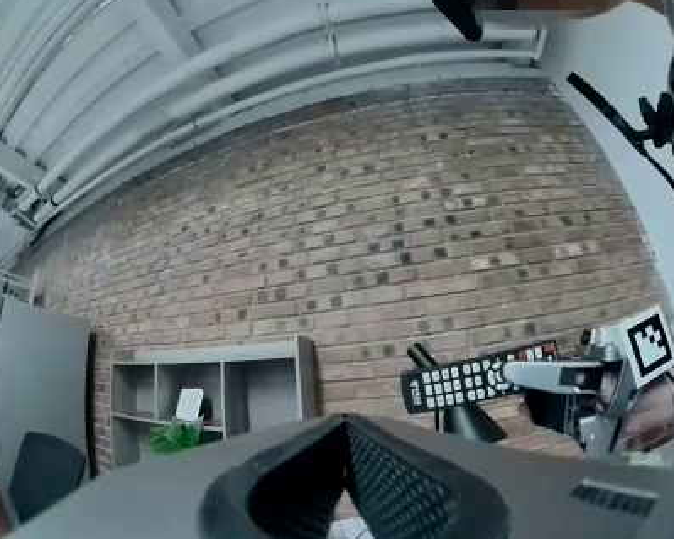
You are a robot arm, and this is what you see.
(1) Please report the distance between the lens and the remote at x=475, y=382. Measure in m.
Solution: 0.239m
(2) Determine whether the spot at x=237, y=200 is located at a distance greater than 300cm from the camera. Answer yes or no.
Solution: No
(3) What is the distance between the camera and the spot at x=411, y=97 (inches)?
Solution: 44.4in
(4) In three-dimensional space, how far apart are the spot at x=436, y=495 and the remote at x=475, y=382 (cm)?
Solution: 23.5cm
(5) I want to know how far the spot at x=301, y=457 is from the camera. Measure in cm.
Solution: 7.4cm
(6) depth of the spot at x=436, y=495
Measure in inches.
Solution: 1.9in
